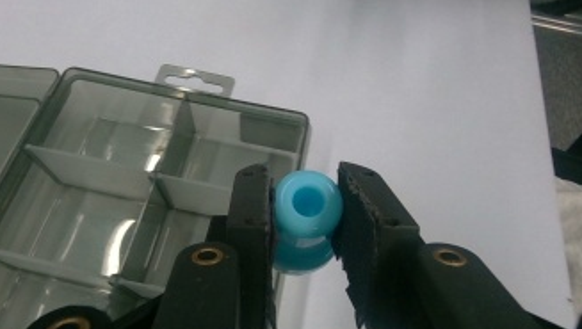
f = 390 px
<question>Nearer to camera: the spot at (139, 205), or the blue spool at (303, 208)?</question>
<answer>blue spool at (303, 208)</answer>
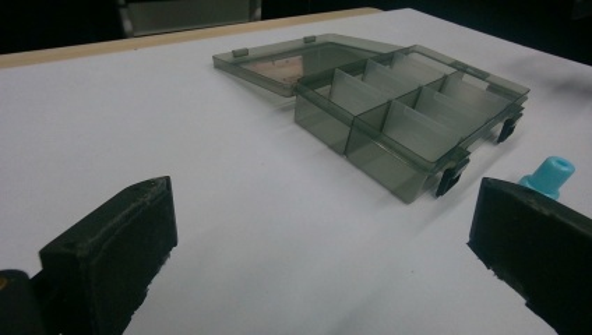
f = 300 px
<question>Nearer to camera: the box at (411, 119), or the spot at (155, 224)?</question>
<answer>spot at (155, 224)</answer>
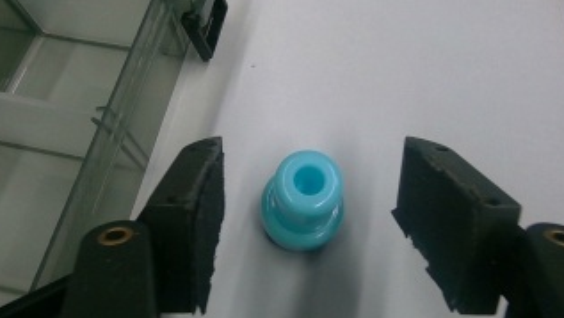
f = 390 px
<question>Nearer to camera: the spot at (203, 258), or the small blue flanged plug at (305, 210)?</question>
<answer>spot at (203, 258)</answer>
